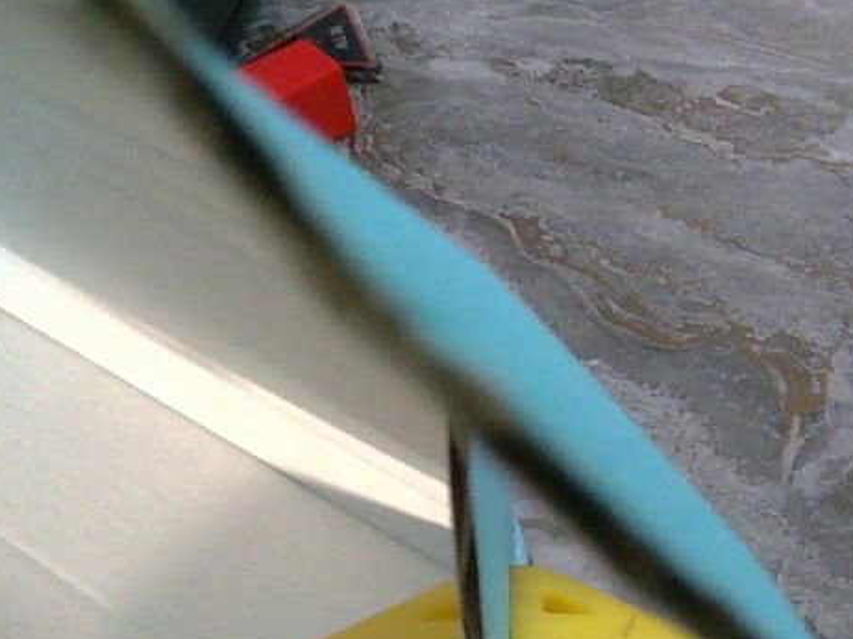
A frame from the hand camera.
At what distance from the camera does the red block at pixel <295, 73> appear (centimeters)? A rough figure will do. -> 27 centimeters, roughly.
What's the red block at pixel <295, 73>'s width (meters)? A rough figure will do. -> Around 0.03 meters across.
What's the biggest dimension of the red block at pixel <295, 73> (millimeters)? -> Roughly 40 millimeters at its longest.
